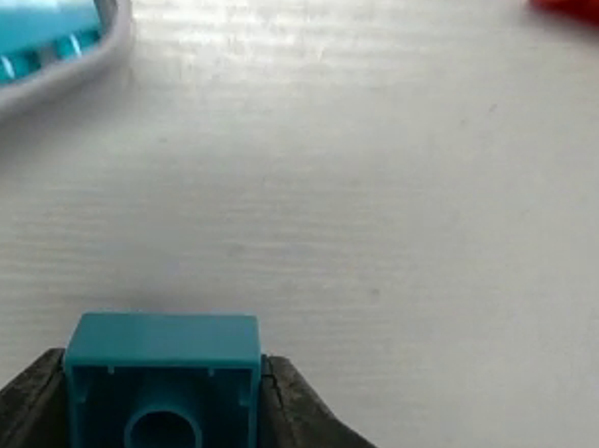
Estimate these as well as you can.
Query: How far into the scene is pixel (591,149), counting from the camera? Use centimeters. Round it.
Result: 23 centimeters.
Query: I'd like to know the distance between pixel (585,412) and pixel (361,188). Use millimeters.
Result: 97 millimeters.
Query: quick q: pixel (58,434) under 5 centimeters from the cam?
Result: No.
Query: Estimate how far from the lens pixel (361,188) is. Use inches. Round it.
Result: 9 inches.
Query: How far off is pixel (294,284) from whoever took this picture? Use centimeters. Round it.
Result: 22 centimeters.
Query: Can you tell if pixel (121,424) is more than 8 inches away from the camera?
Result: No.
